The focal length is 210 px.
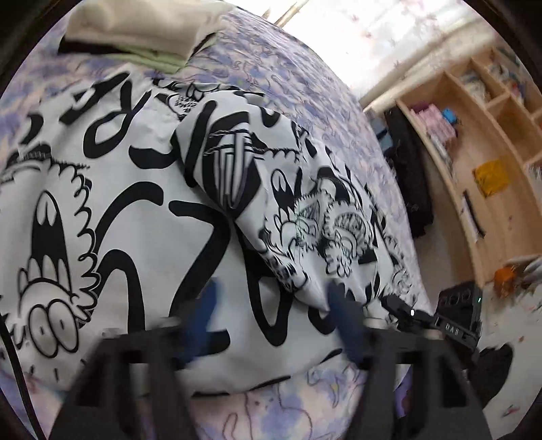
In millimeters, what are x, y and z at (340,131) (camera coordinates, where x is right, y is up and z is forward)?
(193, 266, 501)

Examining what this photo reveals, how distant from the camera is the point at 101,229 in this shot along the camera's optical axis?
0.101m

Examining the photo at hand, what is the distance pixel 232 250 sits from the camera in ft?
0.490

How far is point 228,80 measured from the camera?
0.892 feet

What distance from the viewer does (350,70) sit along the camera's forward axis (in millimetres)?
924

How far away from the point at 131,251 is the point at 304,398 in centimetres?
21.1

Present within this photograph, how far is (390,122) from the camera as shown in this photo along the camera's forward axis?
3.089 feet

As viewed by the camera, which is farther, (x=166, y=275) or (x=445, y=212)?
(x=445, y=212)

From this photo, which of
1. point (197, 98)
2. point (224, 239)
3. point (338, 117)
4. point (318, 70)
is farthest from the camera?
point (318, 70)

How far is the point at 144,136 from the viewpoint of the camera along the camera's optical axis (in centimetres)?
14.2

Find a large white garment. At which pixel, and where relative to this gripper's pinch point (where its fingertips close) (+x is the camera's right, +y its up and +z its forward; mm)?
(112, 189), offset (-110, 63, -17)

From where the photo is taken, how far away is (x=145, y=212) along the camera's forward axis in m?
0.125

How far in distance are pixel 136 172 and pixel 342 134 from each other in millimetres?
520

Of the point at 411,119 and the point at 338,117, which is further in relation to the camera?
the point at 411,119

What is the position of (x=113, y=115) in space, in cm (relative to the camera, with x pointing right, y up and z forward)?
(-14.0, 10.3, 12.7)

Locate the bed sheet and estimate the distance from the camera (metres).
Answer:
(288, 68), 0.449 metres

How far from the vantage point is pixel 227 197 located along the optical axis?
0.135m

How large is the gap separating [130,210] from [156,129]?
83 mm
